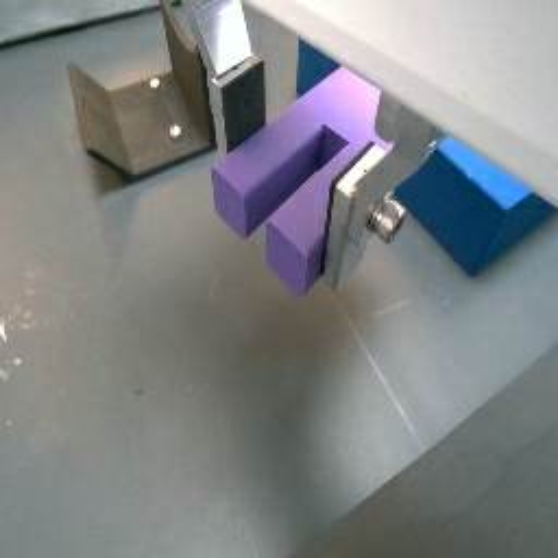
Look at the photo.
> How far back from the lens is the spot at pixel (338, 417)?
19 centimeters
> How far back from the lens is the spot at pixel (352, 190)?
11 centimeters
> How far back from the lens is the spot at pixel (356, 428)?
19 centimeters
> How far back from the lens is the spot at pixel (44, 79)?
39 centimeters
